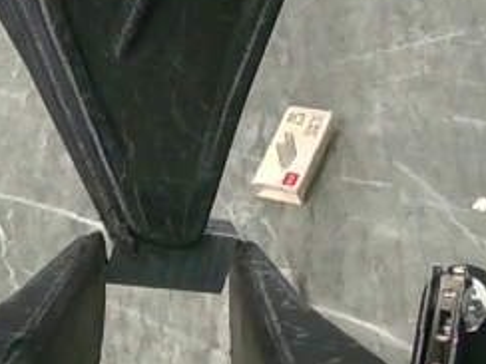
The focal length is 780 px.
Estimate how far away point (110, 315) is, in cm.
45.7
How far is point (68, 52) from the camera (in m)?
0.13
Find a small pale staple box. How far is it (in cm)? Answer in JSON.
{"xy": [283, 180], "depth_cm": 43.3}
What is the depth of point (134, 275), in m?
0.14
